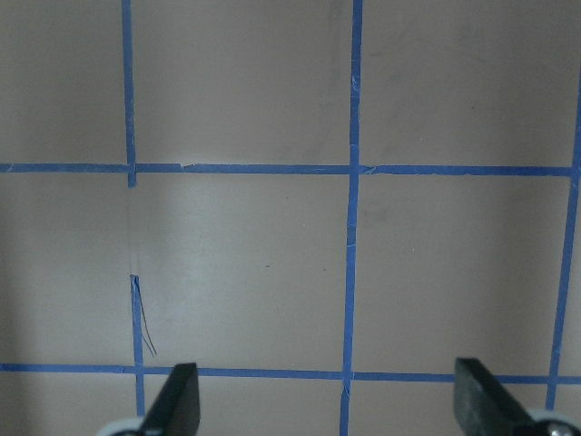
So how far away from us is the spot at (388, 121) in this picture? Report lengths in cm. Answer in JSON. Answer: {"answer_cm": 45.0}
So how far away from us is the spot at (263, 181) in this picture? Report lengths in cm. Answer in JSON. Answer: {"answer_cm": 46.5}
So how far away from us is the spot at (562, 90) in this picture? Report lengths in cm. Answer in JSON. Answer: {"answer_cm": 44.0}
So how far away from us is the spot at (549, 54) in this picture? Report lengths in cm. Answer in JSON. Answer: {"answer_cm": 43.5}
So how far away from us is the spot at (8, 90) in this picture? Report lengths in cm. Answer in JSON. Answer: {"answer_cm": 46.0}
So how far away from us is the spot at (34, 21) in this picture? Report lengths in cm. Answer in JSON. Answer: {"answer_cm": 44.9}
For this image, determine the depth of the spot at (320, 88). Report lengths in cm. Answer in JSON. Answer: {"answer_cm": 44.8}
